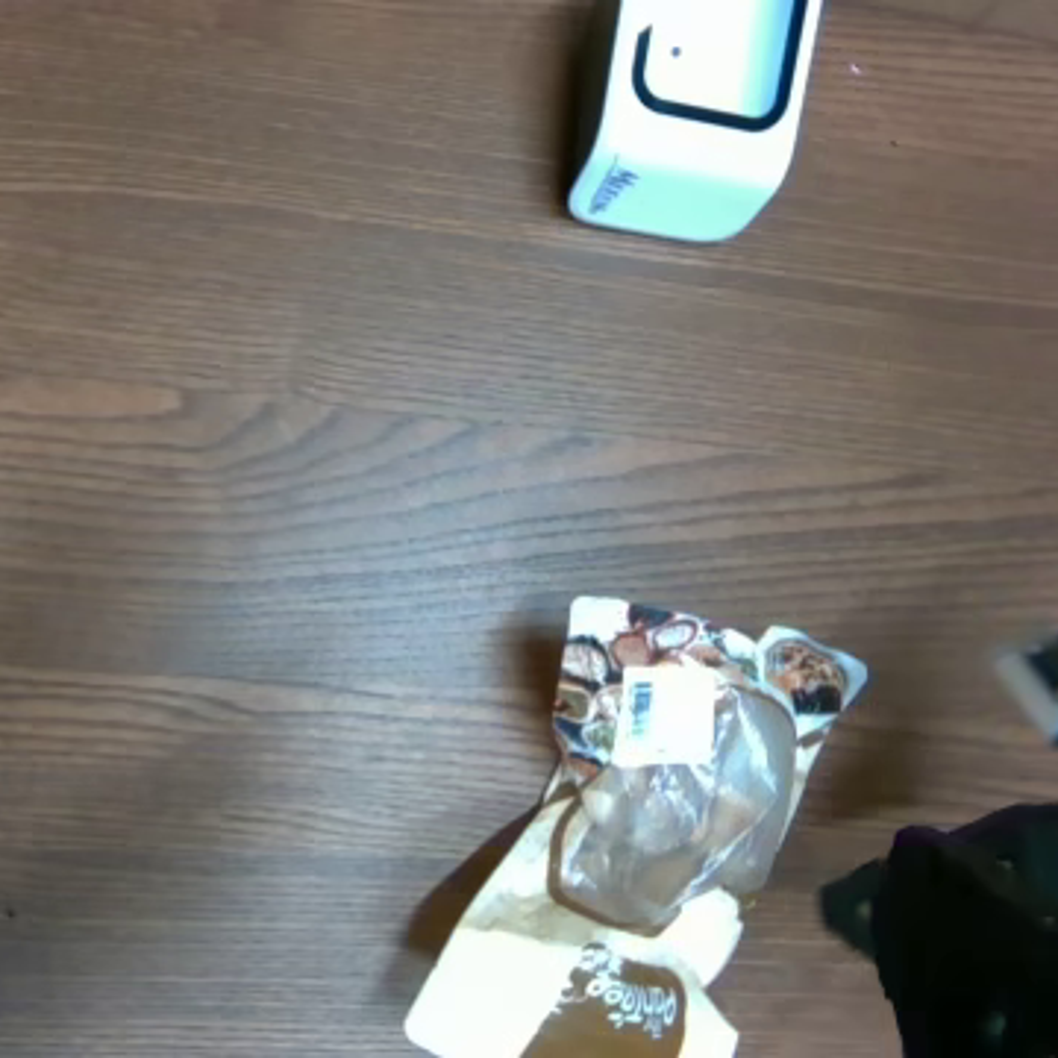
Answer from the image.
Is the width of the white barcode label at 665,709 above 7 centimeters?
No.
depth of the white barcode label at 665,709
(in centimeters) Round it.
39 centimeters.
